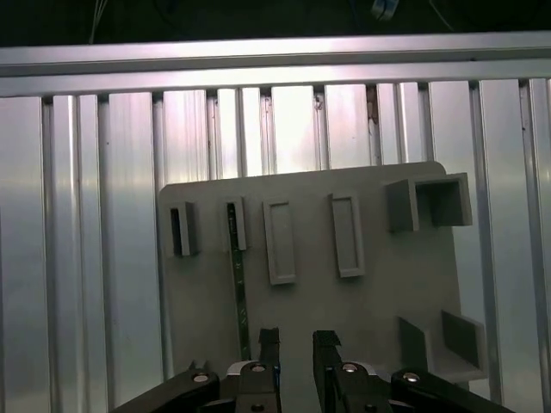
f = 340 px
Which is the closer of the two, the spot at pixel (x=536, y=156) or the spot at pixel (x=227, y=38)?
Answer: spot at pixel (x=536, y=156)
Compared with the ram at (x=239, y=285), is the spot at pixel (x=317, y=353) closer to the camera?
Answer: yes
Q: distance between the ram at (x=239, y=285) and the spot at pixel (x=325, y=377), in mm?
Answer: 123
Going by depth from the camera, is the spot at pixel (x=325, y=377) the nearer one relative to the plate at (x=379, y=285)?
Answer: yes
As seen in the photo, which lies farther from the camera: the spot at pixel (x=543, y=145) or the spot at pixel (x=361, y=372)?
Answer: spot at pixel (x=543, y=145)
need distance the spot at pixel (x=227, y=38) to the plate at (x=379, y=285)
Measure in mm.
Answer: 1046
